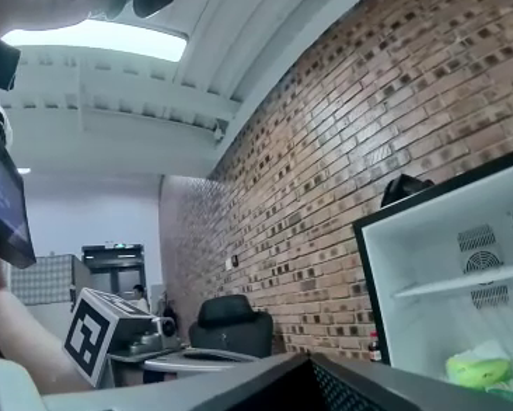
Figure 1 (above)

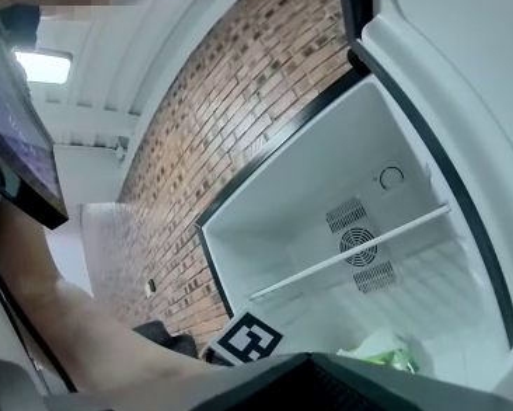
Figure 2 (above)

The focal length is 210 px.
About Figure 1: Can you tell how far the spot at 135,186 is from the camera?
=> 5.49 meters.
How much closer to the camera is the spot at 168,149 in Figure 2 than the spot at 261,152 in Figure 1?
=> 0.20 meters.
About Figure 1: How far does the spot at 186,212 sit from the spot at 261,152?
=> 2.13 meters.
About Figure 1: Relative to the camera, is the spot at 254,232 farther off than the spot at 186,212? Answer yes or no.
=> No.
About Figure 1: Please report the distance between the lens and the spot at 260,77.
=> 1.63 meters.
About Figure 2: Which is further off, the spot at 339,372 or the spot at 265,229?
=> The spot at 265,229.
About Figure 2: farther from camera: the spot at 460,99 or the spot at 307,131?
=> The spot at 307,131.
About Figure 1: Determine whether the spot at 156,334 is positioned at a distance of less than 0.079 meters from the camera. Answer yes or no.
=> No.
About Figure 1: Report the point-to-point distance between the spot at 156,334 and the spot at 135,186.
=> 6.18 meters.
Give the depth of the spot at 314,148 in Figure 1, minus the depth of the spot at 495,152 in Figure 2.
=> 0.96 meters.
